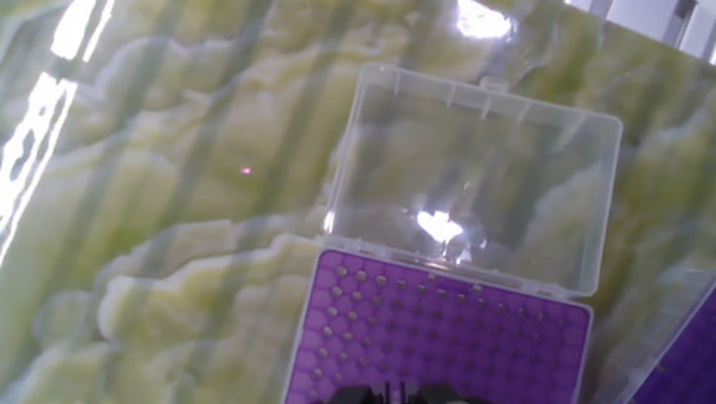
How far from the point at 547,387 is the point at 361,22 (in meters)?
0.194

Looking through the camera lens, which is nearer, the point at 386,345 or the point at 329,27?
the point at 386,345

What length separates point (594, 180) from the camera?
324 millimetres

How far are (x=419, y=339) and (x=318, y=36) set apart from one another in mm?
158

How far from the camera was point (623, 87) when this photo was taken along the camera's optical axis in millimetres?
326

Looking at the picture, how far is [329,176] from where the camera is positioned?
332 millimetres

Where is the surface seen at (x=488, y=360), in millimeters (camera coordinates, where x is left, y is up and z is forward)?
(-55, -67, 280)

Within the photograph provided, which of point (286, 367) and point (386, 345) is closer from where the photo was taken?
point (386, 345)

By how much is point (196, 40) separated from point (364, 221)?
4.85 inches

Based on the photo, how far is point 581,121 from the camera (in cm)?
32.6

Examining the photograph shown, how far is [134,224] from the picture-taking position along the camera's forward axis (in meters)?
0.337

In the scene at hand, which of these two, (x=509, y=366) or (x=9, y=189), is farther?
(x=9, y=189)

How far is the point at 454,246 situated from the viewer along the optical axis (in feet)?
1.070

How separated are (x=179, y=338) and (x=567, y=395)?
0.186 m

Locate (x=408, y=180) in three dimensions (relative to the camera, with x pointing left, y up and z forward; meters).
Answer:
(-0.025, 0.011, 0.330)

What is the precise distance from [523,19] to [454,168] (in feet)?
0.271

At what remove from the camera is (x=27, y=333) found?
0.338 m

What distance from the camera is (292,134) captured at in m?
0.335

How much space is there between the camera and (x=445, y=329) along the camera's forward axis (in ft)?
0.923

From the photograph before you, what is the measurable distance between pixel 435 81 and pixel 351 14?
0.178 feet

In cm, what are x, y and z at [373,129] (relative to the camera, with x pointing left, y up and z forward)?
(-0.8, 3.6, 33.2)
